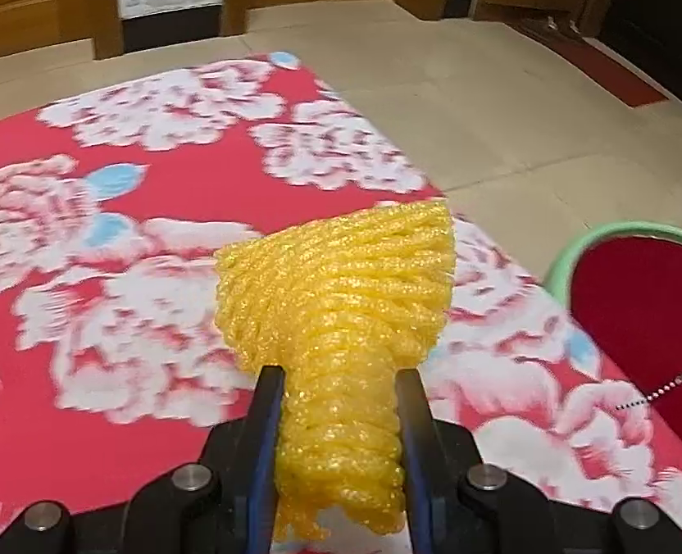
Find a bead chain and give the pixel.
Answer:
(673,383)

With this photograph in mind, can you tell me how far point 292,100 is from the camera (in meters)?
0.360

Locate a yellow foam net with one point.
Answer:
(345, 318)

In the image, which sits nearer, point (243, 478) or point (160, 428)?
point (243, 478)

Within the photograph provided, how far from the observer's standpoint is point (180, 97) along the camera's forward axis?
1.142 feet

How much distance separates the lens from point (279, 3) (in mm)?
1856

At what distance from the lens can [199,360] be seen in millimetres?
214

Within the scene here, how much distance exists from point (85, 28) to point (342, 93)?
0.980 metres

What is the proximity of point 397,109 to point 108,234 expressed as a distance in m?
1.295

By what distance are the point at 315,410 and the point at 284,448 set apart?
1.1 cm

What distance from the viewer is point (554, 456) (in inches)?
7.95

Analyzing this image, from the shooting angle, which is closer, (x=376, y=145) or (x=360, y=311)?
(x=360, y=311)

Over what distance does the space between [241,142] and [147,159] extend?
63mm

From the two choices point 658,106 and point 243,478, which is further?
point 658,106

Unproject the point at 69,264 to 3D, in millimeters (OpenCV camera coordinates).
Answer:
(-142, -5, 237)

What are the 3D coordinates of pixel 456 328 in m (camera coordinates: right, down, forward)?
(0.057, 0.025, 0.243)

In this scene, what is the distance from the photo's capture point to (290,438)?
0.326 feet

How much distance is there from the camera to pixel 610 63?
2064 mm

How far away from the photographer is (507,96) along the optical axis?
5.226ft
